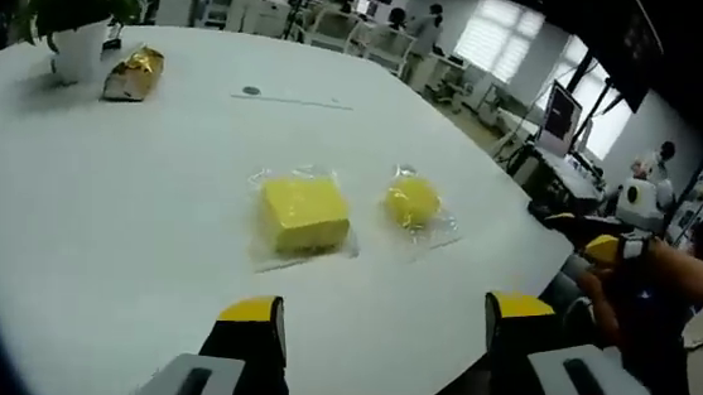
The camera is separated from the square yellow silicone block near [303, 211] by twenty-seven centimetres.
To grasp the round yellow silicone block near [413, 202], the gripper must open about eight centimetres.
